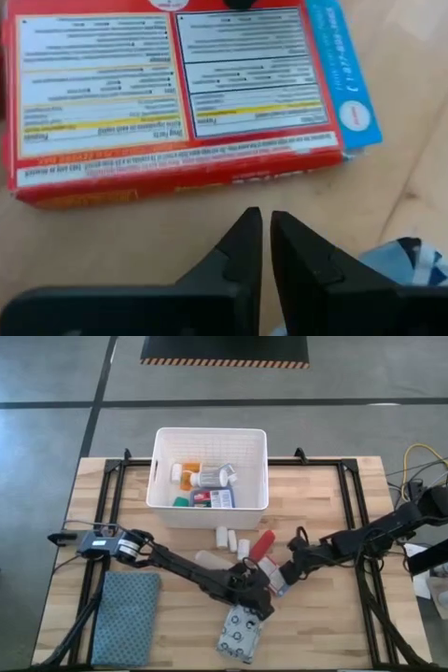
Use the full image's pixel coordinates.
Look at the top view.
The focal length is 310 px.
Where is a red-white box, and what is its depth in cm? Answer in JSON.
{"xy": [178, 88], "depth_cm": 11.3}
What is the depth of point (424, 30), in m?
0.173
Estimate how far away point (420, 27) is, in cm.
17.3
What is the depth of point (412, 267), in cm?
9.7
